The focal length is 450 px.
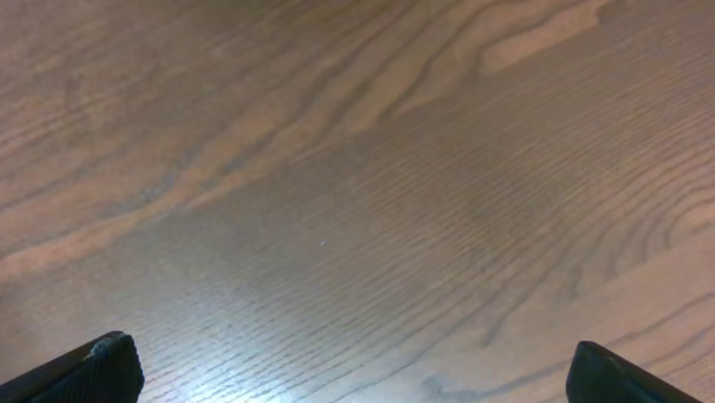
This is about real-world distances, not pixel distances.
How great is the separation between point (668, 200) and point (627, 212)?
36mm

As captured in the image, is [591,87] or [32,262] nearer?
[32,262]

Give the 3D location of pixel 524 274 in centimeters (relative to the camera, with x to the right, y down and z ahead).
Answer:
(12.1, 5.3, 32.6)

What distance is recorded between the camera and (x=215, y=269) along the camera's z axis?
0.29 m

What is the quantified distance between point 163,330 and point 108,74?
0.549 ft

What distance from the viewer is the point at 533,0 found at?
324 mm

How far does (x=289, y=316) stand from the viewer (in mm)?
300

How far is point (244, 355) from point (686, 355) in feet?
1.10

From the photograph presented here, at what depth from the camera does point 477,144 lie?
0.32 m

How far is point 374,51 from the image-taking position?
30.6 cm

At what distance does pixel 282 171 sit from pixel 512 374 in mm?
220

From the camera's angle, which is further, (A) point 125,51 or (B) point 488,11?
(B) point 488,11

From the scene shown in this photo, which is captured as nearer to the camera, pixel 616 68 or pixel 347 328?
pixel 347 328

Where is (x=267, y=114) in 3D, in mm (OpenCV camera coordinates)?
(-59, -57, 295)

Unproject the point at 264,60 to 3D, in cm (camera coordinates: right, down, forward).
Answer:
(-6.1, -9.2, 29.5)

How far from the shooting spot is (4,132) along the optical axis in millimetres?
270

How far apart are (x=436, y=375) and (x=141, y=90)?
27.6 centimetres

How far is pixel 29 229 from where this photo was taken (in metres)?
0.27

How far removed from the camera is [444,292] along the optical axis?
12.45 inches

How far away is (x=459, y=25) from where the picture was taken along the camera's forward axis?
31.5 cm

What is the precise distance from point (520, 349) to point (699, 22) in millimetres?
281
